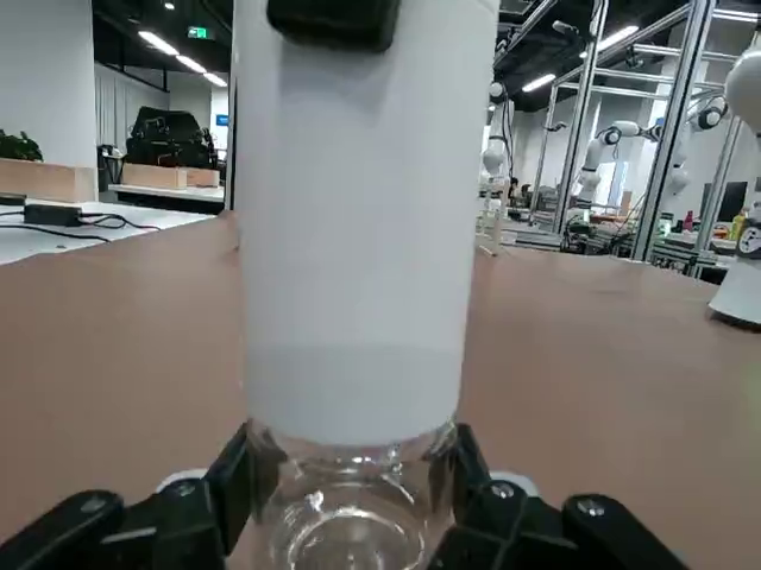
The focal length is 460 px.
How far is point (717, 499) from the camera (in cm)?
24.1
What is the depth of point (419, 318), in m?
0.113
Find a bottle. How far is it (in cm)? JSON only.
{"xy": [358, 143], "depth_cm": 9.8}
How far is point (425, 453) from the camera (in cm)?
12.4
